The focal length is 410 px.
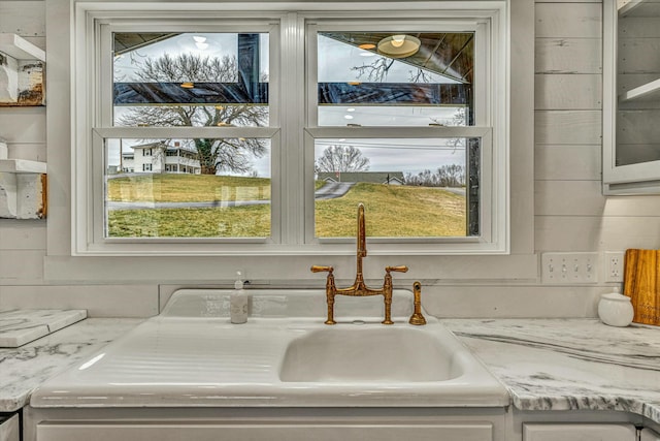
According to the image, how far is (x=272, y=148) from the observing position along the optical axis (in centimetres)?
160

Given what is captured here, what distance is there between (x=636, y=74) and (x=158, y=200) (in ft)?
5.78

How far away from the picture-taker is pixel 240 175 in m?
1.62

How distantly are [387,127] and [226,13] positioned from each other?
29.5 inches

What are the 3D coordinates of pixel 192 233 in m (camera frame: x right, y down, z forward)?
(-0.55, 0.05, 1.64)

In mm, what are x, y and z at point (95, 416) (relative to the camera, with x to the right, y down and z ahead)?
(-515, 430, 905)

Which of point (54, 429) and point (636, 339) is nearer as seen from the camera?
point (54, 429)

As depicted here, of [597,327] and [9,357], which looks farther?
[597,327]

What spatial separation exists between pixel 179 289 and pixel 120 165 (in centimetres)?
55

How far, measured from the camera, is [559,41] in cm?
156

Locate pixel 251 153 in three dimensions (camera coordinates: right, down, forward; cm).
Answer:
(-31, -26, 161)

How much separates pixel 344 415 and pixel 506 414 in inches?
14.1

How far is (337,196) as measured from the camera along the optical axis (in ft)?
5.35

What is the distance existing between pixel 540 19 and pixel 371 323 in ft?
4.27

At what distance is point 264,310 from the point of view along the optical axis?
1.48 metres

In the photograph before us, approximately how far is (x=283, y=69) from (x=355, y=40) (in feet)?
1.03

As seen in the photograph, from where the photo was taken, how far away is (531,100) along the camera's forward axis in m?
1.52

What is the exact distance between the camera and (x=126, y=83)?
1.64 meters

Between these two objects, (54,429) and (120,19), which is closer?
(54,429)

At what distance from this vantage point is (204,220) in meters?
1.64

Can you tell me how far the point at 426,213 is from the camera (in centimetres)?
164

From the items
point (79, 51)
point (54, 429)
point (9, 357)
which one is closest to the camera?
point (54, 429)

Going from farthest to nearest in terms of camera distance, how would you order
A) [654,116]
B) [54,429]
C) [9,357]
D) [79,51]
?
[79,51] > [654,116] > [9,357] > [54,429]
